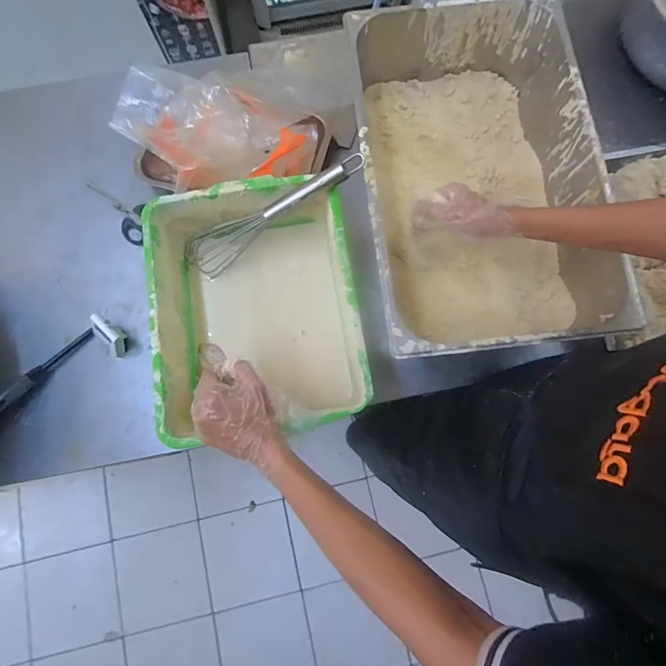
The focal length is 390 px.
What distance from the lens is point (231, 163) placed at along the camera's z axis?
2.107 ft

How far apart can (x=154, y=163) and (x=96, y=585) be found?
1.373m

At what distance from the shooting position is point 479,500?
0.446 meters

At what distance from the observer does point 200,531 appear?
1256mm

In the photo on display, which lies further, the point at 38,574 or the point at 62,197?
the point at 38,574

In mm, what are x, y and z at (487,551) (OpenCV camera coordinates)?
(181, 256, 444)

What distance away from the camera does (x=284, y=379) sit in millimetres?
572

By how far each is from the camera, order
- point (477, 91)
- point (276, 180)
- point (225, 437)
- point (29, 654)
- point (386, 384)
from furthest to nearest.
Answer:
point (29, 654) > point (477, 91) > point (386, 384) > point (276, 180) > point (225, 437)

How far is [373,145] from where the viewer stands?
0.662 metres

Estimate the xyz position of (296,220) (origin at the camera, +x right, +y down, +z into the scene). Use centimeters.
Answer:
(-5.6, -17.7, 61.3)

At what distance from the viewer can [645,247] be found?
16.64 inches

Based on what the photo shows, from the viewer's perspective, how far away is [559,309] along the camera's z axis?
569 millimetres

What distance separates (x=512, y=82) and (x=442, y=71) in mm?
121

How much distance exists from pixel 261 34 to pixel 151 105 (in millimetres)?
970

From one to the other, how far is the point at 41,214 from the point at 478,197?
69.8 cm

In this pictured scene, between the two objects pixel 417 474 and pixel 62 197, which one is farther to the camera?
pixel 62 197

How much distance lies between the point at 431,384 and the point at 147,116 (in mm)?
630

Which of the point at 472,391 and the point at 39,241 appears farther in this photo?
the point at 39,241

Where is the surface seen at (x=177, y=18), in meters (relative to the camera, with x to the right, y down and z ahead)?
(-0.446, -0.901, 1.132)

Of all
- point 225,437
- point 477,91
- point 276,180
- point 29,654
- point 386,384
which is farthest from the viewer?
point 29,654

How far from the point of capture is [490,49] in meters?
0.625

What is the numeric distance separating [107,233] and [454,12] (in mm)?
639

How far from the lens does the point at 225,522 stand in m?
1.282
